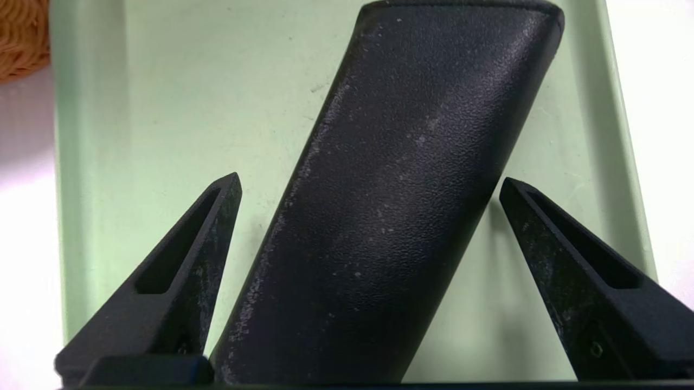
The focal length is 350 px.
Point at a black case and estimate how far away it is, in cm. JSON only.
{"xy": [390, 206], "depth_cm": 11.1}
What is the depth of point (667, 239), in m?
0.122
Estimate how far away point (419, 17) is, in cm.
11.5
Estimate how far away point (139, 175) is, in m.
0.192
